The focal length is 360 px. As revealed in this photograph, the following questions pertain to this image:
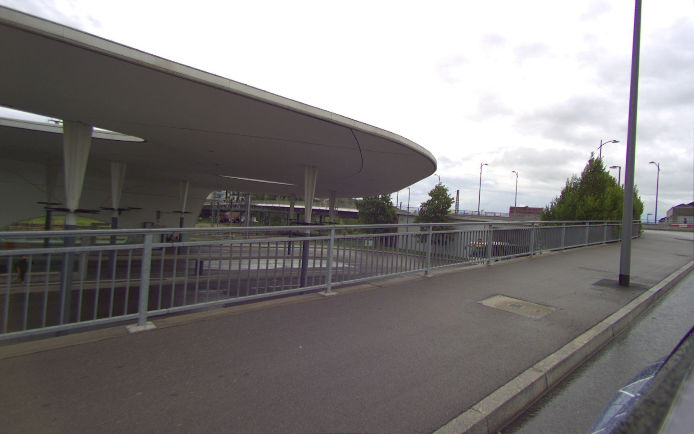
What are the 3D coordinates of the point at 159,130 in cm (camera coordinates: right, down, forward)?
(-613, -266, 1201)

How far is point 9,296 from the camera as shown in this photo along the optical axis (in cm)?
1606

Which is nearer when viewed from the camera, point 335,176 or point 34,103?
point 34,103

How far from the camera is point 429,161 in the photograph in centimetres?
1789

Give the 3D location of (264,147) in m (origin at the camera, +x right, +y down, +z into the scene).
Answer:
(-2.98, -2.42, 13.71)

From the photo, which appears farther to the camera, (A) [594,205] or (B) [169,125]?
(A) [594,205]

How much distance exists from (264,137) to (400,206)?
53979 millimetres

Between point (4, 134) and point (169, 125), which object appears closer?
point (169, 125)

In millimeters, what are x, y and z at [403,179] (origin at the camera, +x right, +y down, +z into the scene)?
(3958, -2063, 23246)

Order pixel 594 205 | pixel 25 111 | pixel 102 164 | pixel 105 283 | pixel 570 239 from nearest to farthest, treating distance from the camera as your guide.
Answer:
pixel 25 111
pixel 570 239
pixel 594 205
pixel 105 283
pixel 102 164

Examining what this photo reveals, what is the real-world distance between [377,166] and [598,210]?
10.2m

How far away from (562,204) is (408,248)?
1532 centimetres

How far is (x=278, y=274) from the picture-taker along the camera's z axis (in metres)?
26.2

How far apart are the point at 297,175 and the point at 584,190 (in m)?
15.6

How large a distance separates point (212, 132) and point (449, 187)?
159 ft

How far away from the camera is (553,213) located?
727 inches

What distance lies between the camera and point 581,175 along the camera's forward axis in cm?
1801

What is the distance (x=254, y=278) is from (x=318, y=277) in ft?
16.3

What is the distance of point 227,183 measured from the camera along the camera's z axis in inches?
1365

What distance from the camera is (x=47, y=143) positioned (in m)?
18.2

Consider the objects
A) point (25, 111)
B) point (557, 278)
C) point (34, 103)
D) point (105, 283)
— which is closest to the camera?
point (557, 278)

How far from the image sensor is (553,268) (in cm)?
817

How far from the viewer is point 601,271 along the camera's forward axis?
321 inches
